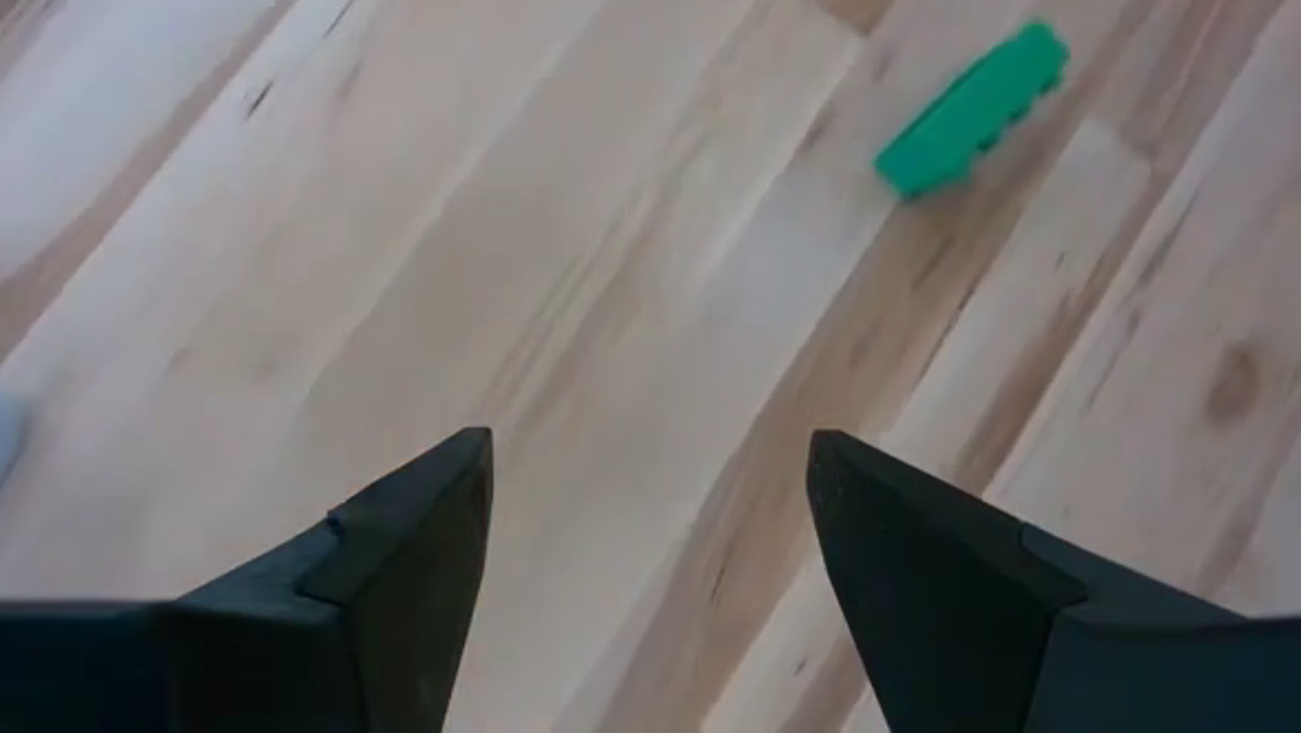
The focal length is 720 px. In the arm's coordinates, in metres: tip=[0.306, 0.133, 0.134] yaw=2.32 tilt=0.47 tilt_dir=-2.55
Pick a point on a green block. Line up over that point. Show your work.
Green block: at (968, 107)
Where the gripper would land: (593, 442)
Offset right in the picture ≈ 0.128 m
Offset up in the picture ≈ 0.116 m
Picture right, in the arm's axes = (cos(yaw), sin(yaw)) = (cos(2.32), sin(2.32)) = (-0.681, 0.732)
Picture up, in the arm's axes = (-sin(yaw), cos(yaw)) = (-0.732, -0.681)
Move = offset right * picture right + offset up * picture up = 0.128 * (-0.681, 0.732) + 0.116 * (-0.732, -0.681) = (-0.172, 0.015) m
New position = tip + move = (0.306, 0.133) + (-0.172, 0.015) = (0.134, 0.148) m
Distance to move = sqrt((-0.172)^2 + 0.015^2) = 0.173 m
Lined up already (within 0.02 m)? 0.173 >= 0.02, so no
